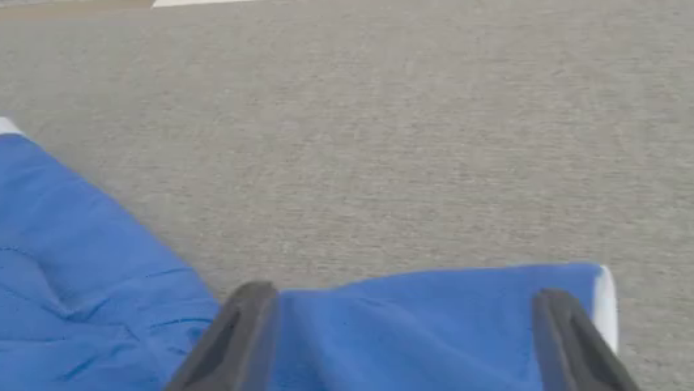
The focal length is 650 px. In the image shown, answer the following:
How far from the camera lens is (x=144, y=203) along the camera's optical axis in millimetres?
280

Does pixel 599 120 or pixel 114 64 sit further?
pixel 114 64

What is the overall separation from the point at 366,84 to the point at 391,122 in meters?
0.032

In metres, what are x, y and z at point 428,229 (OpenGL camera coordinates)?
(0.030, -0.013, -0.234)

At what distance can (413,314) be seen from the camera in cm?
17.5

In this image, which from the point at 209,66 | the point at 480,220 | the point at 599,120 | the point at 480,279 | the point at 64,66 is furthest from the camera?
the point at 64,66

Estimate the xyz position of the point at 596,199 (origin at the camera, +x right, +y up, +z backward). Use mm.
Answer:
(89, -1, -226)

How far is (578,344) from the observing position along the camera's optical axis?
3.61 inches

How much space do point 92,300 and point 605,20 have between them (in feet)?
0.811

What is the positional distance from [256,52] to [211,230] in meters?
0.123

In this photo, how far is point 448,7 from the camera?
13.14 inches

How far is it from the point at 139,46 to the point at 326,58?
0.123 m

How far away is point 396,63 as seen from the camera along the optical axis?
0.309m

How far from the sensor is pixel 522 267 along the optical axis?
0.633ft

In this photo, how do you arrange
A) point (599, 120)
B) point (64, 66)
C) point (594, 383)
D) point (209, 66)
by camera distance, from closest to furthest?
point (594, 383), point (599, 120), point (209, 66), point (64, 66)

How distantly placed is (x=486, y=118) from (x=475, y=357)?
4.78 inches

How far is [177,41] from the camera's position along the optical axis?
37.6 cm

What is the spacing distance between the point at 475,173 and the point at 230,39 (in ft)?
0.577

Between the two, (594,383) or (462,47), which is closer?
(594,383)

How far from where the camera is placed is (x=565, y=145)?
24.7 cm

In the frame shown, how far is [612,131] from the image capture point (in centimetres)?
24.6

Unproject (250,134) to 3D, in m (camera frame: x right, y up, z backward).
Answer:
(-0.042, 0.027, -0.294)

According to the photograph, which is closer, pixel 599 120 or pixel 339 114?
pixel 599 120
